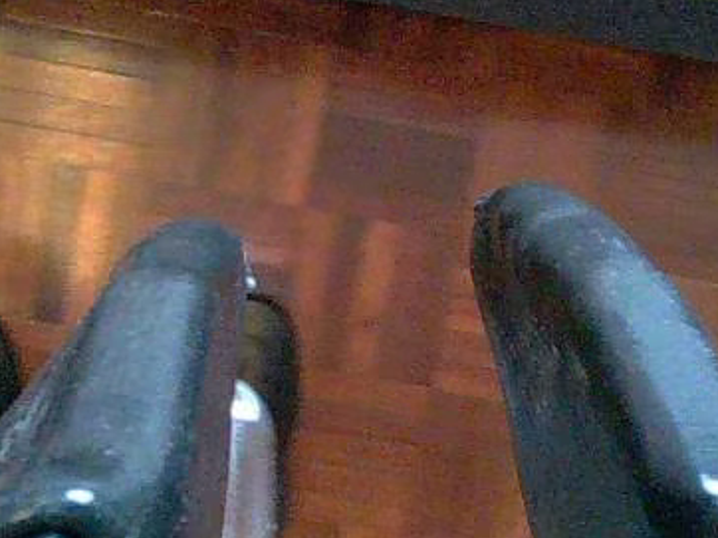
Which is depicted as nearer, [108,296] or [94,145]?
[108,296]

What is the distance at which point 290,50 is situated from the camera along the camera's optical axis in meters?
0.651

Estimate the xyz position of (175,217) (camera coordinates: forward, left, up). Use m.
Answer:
(0.652, 0.152, 0.041)

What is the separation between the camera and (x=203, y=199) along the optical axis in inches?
25.71

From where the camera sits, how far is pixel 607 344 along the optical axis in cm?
6.6

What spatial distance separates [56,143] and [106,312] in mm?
628

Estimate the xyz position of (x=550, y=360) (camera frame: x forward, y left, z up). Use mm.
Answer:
(75, -18, -9)

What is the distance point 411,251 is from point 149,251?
58.9 centimetres

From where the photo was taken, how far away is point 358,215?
2.170 ft

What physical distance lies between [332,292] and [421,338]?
0.084 m

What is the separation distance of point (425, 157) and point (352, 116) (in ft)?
0.227

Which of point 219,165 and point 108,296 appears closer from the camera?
point 108,296

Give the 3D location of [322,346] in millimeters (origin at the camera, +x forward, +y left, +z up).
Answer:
(664, 32, -66)

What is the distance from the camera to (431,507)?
0.672 m

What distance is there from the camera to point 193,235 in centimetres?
8.4

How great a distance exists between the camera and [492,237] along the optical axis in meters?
0.093

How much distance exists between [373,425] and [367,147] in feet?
0.763

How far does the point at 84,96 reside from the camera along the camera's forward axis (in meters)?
0.646

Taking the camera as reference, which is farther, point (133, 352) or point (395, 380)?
point (395, 380)

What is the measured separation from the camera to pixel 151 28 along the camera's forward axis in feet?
2.118
